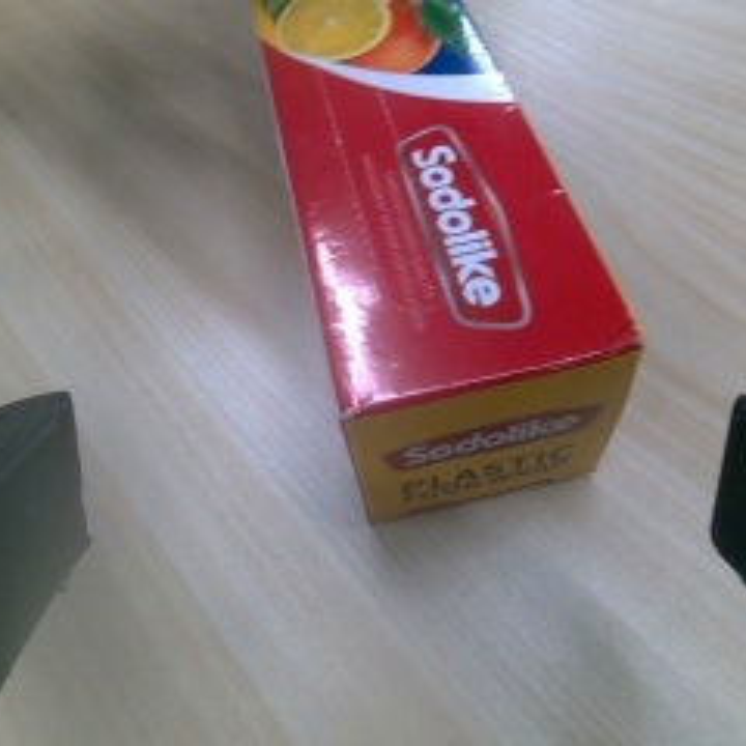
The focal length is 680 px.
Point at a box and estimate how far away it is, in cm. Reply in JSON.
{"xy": [483, 340], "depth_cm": 11.1}
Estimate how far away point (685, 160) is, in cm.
19.5
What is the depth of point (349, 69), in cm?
15.3
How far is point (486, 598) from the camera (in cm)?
14.0
